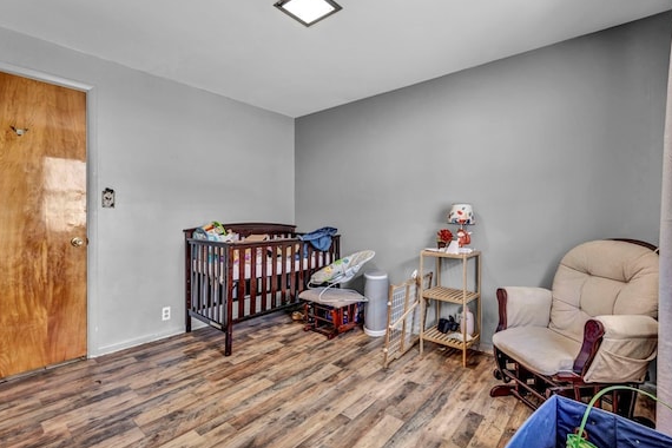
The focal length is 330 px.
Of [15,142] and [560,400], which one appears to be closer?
[560,400]

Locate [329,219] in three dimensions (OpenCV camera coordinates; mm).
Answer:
(-88, -52, 3925)

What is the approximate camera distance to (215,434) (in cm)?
173

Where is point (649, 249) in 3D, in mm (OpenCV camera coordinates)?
(1826, 146, 2020)

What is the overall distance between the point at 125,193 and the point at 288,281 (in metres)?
1.69

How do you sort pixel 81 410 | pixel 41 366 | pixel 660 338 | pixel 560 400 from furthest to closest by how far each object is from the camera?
1. pixel 41 366
2. pixel 81 410
3. pixel 660 338
4. pixel 560 400

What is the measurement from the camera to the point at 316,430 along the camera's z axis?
1.78m

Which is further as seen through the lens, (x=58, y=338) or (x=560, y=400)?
(x=58, y=338)

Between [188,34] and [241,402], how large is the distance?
2.48 metres

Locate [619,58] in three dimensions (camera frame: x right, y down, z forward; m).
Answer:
(1.90, -1.12, 2.28)

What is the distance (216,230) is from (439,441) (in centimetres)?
237

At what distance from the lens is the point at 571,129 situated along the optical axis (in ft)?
8.06

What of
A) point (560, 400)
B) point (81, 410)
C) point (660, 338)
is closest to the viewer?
point (560, 400)

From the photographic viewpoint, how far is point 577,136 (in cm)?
244

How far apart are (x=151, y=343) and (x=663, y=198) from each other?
3.58m

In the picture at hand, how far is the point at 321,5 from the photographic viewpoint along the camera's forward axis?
194 cm

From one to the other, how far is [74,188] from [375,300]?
2.72m

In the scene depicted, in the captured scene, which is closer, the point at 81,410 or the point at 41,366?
the point at 81,410

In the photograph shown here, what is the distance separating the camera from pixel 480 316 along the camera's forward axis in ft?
9.17

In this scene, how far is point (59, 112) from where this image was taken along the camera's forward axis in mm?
2364

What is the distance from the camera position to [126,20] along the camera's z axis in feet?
6.65

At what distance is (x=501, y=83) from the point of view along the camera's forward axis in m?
2.73

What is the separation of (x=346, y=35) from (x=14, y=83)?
7.75 ft
